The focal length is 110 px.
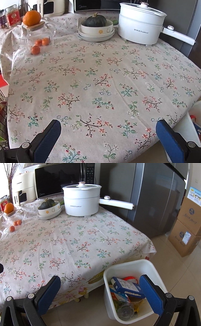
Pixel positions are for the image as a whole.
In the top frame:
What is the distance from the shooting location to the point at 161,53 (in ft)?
1.536

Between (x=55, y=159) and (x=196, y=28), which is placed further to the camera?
(x=196, y=28)

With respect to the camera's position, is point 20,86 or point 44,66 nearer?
point 20,86

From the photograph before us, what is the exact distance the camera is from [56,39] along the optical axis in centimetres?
53.2

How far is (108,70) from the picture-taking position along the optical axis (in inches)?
14.25

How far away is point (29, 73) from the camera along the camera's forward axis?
0.344 m

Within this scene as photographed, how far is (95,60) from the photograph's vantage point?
0.398 m

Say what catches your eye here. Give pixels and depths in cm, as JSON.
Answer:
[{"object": "floral tablecloth", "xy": [105, 82], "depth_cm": 32.3}]

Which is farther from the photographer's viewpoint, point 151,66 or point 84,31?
point 84,31

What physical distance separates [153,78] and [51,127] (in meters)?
0.336

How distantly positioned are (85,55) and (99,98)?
0.666ft

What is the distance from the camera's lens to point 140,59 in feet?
1.356

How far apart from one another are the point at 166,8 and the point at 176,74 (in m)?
0.582

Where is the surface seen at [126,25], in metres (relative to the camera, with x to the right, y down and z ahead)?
(0.116, -0.259, 0.464)

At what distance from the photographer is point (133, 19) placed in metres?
0.425

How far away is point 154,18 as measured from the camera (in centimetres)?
38.9

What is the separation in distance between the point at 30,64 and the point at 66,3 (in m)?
0.477

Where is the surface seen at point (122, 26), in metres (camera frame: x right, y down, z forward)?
(0.102, -0.262, 0.489)
